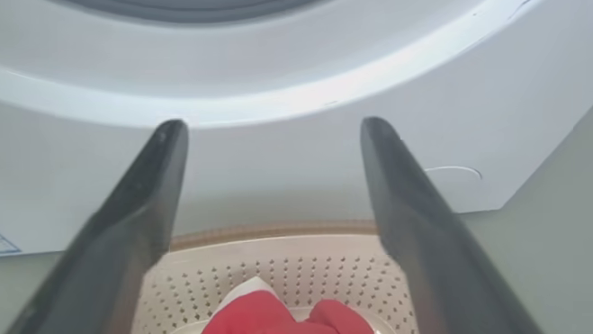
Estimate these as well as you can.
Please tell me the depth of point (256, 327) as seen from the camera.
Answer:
Roughly 36.5 centimeters
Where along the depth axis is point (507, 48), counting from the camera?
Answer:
Roughly 30.0 centimeters
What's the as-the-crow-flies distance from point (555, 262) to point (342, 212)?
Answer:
Roughly 26.0 centimeters
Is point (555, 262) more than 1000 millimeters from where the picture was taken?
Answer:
No
